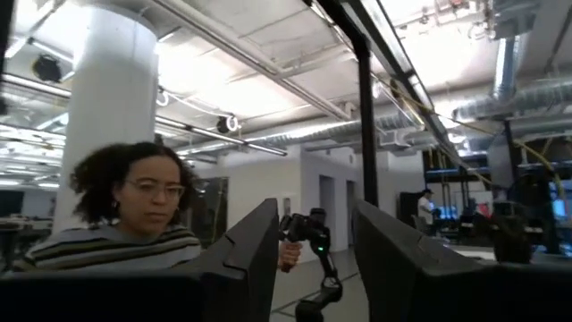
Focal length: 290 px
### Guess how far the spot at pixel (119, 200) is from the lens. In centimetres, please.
73.3 centimetres.

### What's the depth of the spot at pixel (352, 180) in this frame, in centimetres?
572.1 centimetres.

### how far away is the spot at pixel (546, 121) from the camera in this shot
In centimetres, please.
394.4 centimetres.

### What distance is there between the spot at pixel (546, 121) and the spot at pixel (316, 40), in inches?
134.4 inches.

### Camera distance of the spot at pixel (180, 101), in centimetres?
404.2 centimetres.

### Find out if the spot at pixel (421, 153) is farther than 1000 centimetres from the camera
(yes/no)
No.

